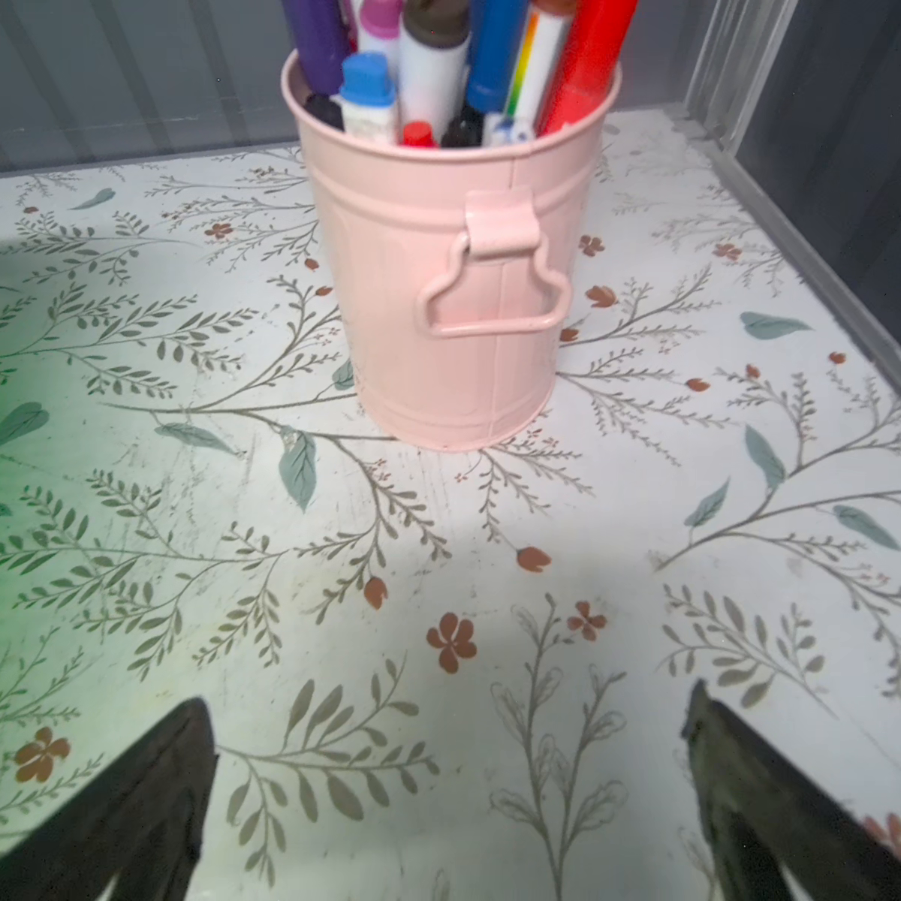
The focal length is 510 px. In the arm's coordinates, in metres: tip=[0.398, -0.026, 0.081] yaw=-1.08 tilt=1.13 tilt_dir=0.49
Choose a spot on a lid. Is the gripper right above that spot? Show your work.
Lid: pixel (447, 29)
Going straight down, the gripper lands at: (458, 780)
Gap right in the image ≈ -0.004 m
Gap up in the image ≈ 0.126 m
Image right, in the arm's axes = (cos(yaw), sin(yaw)) = (cos(-1.08), sin(-1.08)) = (0.471, -0.882)
Image up, in the arm's axes = (-sin(yaw), cos(yaw)) = (0.882, 0.471)
Move = gap right × image right + gap up × image up = -0.004 × (0.471, -0.882) + 0.126 × (0.882, 0.471) = (0.109, 0.063) m
New position = tip + move = (0.398, -0.026) + (0.109, 0.063) = (0.507, 0.037) m
Distance to move = √(0.109² + 0.063²) = 0.126 m
Lined up (within 0.02 m)? 0.126 ≥ 0.02, so no
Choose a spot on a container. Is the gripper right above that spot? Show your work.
Container: pixel (452, 230)
Going straight down, the gripper lands at: (458, 780)
Gap right in the image ≈ -0.004 m
Gap up in the image ≈ 0.112 m
Image right, in the arm's axes = (cos(yaw), sin(yaw)) = (cos(-1.08), sin(-1.08)) = (0.471, -0.882)
Image up, in the arm's axes = (-sin(yaw), cos(yaw)) = (0.882, 0.471)
Move = gap right × image right + gap up × image up = -0.004 × (0.471, -0.882) + 0.112 × (0.882, 0.471) = (0.097, 0.056) m
New position = tip + move = (0.398, -0.026) + (0.097, 0.056) = (0.495, 0.030) m
Distance to move = √(0.097² + 0.056²) = 0.112 m
Lined up (within 0.02 m)? 0.112 ≥ 0.02, so no
